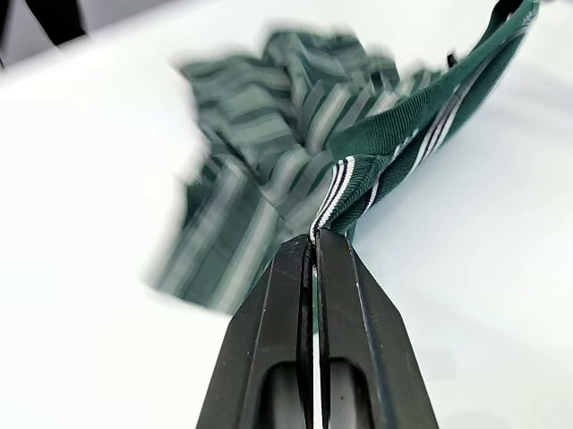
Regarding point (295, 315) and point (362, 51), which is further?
point (362, 51)

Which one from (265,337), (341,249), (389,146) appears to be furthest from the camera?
(389,146)

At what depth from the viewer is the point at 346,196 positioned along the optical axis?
0.327ft

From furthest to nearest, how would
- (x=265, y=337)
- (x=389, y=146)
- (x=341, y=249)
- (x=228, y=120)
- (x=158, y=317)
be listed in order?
(x=228, y=120) > (x=158, y=317) > (x=389, y=146) > (x=341, y=249) > (x=265, y=337)

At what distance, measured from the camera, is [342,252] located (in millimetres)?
77

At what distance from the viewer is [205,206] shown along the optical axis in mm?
240

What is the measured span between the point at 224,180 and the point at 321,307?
0.212 meters

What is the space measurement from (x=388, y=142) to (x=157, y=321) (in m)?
0.195

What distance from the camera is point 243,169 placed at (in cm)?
25.2

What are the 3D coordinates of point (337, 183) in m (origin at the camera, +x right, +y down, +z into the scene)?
(0.016, -0.017, 0.102)

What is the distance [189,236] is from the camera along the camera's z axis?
22.8 centimetres

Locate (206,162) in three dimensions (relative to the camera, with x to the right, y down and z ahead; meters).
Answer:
(-0.086, -0.065, 0.259)

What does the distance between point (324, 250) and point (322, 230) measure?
0.013 metres

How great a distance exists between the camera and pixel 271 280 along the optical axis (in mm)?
68

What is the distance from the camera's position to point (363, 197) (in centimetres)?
10.9

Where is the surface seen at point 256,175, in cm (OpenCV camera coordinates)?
(-3.7, -5.0, 25.2)

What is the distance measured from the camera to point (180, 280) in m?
0.211

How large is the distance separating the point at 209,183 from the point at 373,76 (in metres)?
0.215

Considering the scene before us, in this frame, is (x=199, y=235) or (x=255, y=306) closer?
(x=255, y=306)

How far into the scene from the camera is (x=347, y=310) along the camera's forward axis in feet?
0.197

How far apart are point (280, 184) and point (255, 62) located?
0.599 ft
